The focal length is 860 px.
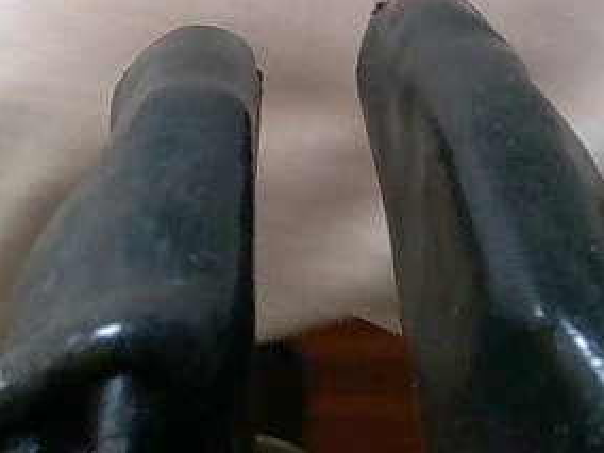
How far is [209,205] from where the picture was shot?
0.201 ft

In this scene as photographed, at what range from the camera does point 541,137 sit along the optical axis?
0.066 meters

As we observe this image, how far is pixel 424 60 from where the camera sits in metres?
0.078

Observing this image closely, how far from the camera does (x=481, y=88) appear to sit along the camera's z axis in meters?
0.072

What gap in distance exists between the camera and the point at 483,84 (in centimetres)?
7.2

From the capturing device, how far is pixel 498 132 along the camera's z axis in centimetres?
6.6

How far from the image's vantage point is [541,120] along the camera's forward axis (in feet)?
0.225
